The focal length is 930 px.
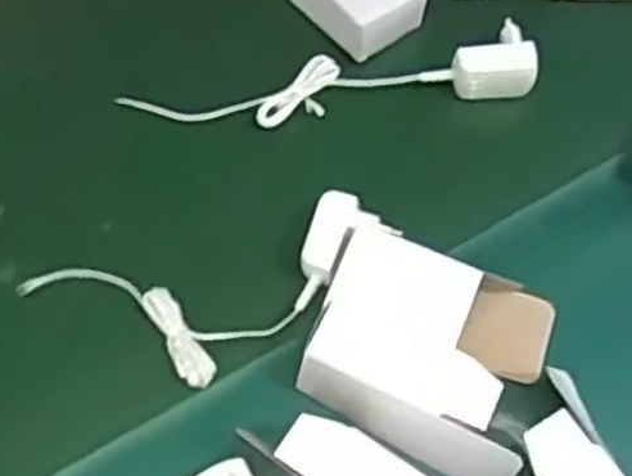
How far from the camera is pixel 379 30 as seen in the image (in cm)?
71.5

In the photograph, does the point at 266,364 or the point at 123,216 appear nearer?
the point at 266,364

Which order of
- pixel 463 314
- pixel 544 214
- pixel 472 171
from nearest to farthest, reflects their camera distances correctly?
1. pixel 463 314
2. pixel 544 214
3. pixel 472 171

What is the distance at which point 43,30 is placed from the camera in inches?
29.65

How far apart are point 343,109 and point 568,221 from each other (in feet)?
0.620

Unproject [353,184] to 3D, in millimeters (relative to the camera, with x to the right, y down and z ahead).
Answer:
(30, -42, 728)

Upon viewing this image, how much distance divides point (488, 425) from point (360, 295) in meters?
0.115

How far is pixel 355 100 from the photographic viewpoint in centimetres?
71.7

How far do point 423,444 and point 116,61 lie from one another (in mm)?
415

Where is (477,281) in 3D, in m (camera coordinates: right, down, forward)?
(0.105, 0.028, 0.604)

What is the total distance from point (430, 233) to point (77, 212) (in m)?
0.284

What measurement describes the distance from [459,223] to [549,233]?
0.093 meters

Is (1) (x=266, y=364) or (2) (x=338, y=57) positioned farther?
(2) (x=338, y=57)

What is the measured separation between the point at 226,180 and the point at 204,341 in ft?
0.442

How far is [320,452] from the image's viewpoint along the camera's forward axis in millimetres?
546

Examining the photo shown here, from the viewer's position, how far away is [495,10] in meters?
0.732

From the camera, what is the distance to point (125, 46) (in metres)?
0.785

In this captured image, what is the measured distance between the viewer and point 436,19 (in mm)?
737

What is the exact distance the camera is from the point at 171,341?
63.3 centimetres

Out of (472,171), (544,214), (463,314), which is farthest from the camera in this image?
(472,171)

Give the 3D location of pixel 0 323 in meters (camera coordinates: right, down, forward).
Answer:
(-0.242, 0.065, 0.710)

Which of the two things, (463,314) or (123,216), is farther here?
(123,216)

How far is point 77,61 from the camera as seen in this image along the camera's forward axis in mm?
761
